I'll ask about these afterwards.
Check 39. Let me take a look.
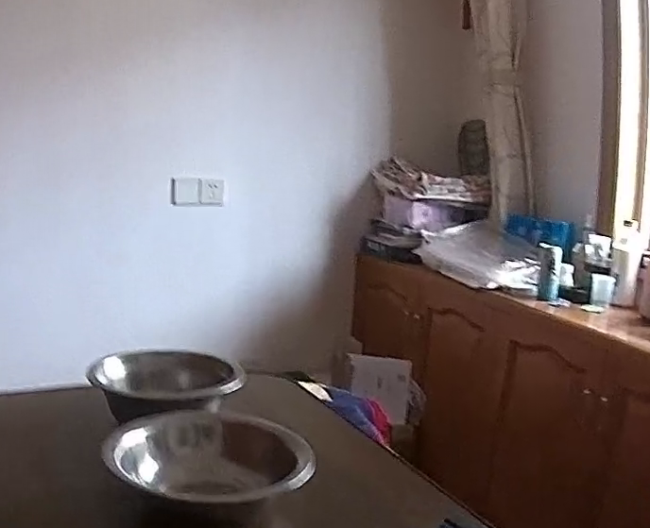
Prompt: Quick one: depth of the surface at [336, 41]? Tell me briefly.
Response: Roughly 7.1 feet.

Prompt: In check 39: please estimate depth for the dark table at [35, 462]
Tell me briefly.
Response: Looks like 1.5 feet.

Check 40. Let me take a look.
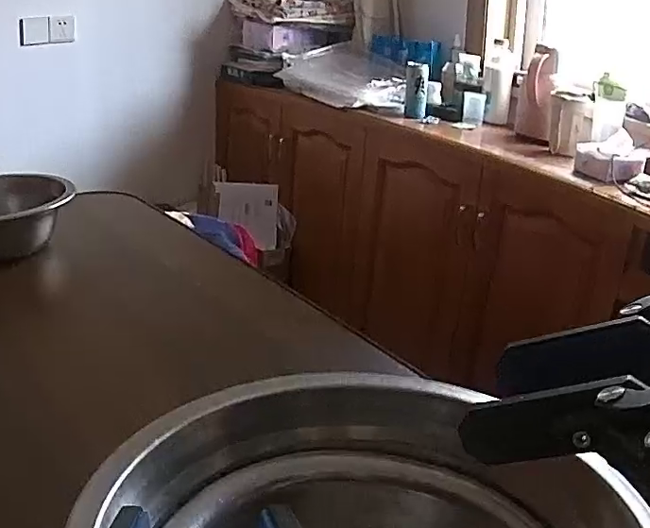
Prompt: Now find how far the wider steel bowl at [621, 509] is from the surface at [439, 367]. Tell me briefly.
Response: It comes to 4.8 feet.

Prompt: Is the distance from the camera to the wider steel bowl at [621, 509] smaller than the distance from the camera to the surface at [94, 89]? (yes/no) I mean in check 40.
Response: yes

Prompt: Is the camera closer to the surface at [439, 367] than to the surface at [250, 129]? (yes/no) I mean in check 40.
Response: yes

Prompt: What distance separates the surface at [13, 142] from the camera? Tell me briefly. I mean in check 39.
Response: About 5.9 feet from the camera.

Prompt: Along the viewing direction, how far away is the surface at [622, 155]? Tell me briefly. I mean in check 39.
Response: 5.9 feet.

